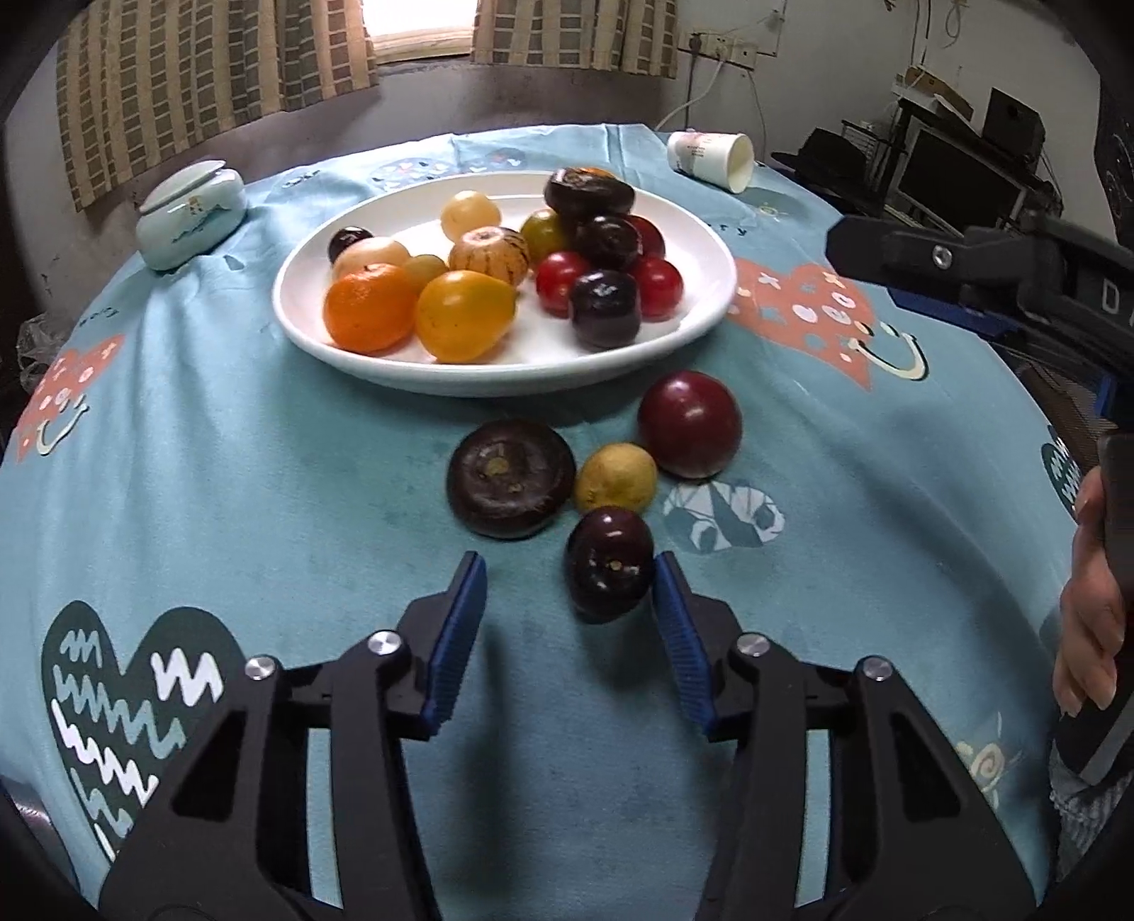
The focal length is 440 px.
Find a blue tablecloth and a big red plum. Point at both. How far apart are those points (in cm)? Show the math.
Blue tablecloth: at (247, 483), depth: about 14.5 cm
Big red plum: at (689, 424), depth: about 14.3 cm
Offset in the image plane: about 17.5 cm
Depth offset = 14.5 - 14.3 = 0.2 cm
Total distance = sqrt(offset in the image plane^2 + depth offset^2) = sqrt(17.5^2 + 0.2^2) = 17.5 cm
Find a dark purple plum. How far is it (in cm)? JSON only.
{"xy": [609, 564], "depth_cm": 11.0}
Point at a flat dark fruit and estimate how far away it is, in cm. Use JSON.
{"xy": [510, 477], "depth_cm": 13.3}
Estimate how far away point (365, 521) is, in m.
0.142
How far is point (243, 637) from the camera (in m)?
0.108
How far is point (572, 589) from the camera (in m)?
0.118
